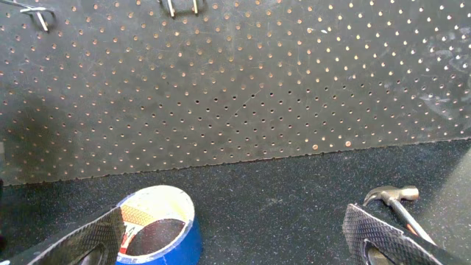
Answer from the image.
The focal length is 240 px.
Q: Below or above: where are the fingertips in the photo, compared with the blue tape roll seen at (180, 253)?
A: above
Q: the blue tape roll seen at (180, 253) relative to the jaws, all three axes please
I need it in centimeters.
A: 4.9 centimeters to the left / 12.0 centimeters down / 6.4 centimeters forward
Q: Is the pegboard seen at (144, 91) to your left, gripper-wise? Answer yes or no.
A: yes
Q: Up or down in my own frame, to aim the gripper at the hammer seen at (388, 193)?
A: down
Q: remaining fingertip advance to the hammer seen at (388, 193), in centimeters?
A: 14.1 centimeters
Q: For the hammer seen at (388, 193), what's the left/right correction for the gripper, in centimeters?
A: 17.5 centimeters to the right
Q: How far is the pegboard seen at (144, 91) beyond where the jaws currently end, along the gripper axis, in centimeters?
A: 23.8 centimeters
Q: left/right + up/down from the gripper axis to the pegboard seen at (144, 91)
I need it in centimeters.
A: 12.6 centimeters to the left / 2.9 centimeters down
